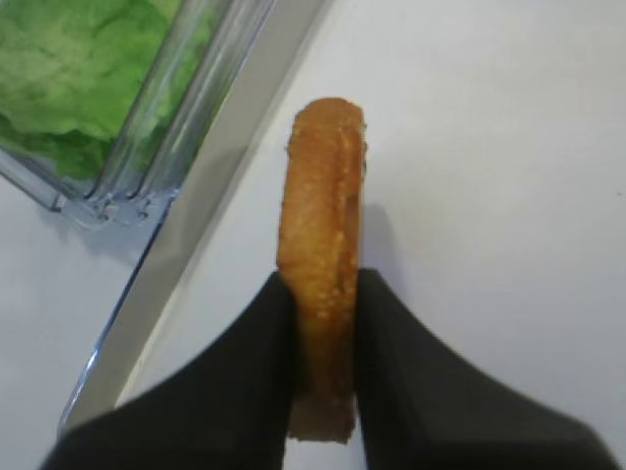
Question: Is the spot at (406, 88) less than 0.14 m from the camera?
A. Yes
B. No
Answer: B

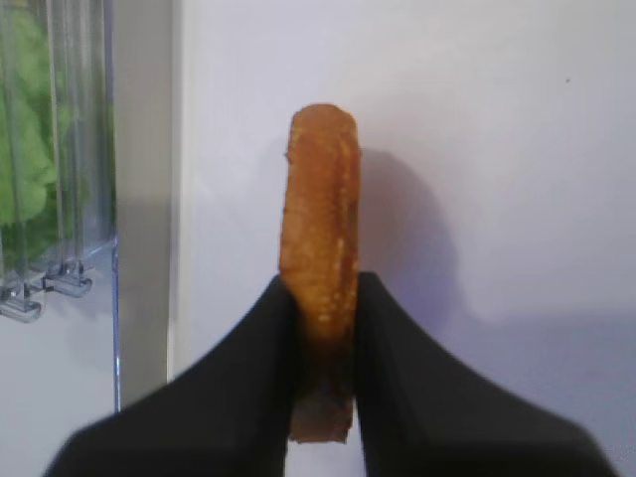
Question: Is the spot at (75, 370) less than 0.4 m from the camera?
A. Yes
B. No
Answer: A

